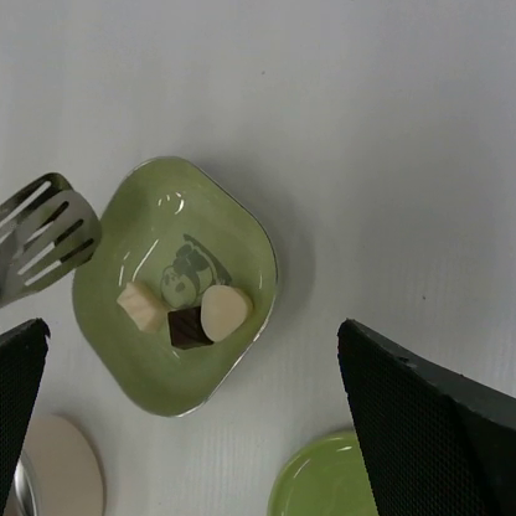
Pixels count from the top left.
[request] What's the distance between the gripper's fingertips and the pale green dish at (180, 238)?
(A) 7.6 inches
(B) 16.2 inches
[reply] A
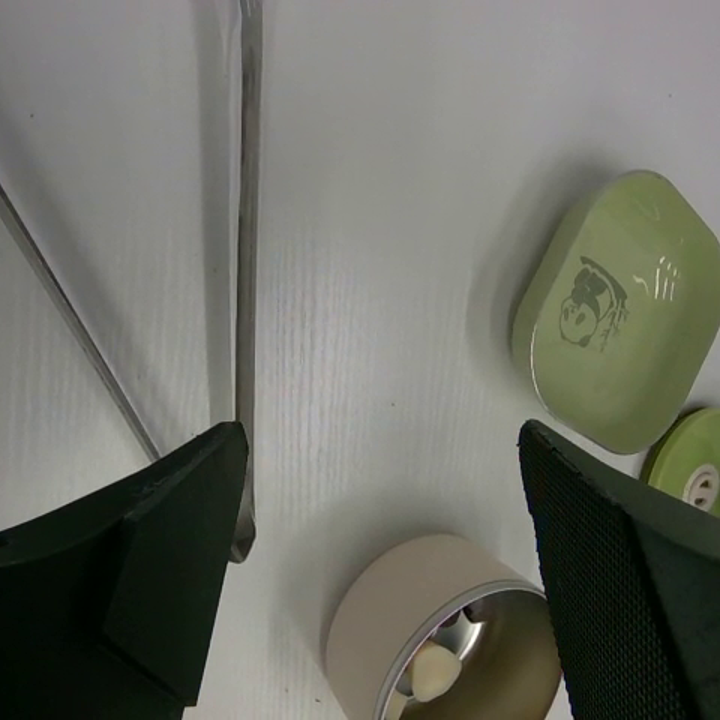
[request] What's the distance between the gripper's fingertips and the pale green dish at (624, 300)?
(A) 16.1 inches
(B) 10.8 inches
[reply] B
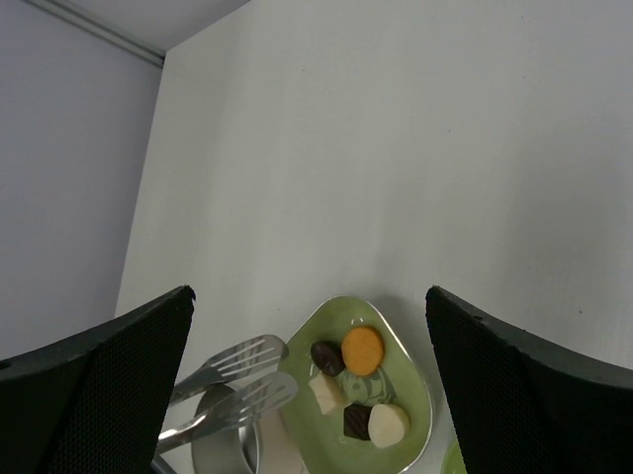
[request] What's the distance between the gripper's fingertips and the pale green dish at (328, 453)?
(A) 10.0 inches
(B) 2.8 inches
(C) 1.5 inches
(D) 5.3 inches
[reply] A
